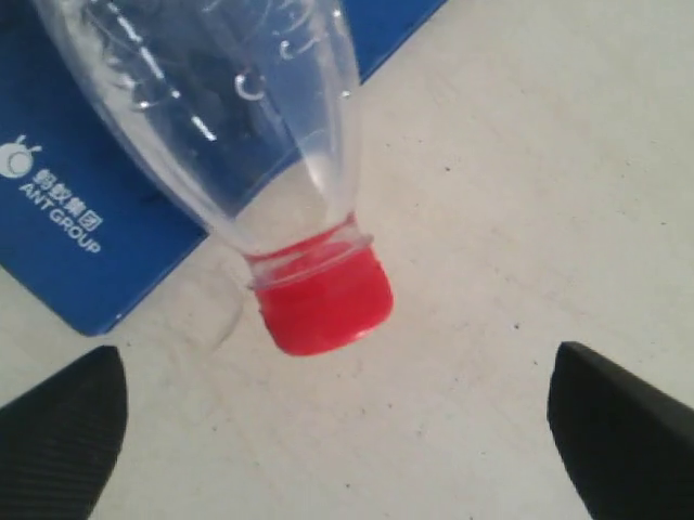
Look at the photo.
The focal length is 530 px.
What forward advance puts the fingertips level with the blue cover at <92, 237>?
3.7 cm
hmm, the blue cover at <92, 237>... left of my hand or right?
left
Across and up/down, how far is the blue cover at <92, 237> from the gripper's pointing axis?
left 6.8 cm and up 2.0 cm
